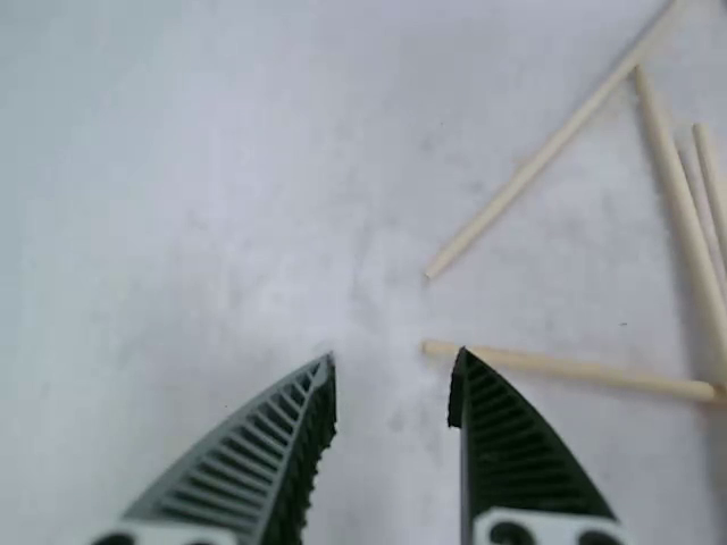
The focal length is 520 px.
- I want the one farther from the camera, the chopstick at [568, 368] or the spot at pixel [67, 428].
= spot at pixel [67, 428]
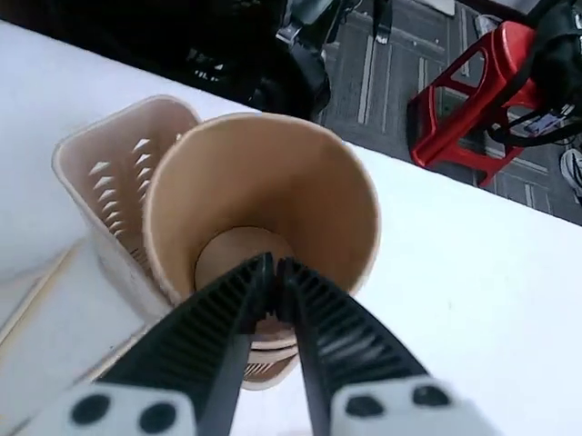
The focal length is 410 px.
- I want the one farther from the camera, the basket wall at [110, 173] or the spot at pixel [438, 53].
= spot at pixel [438, 53]
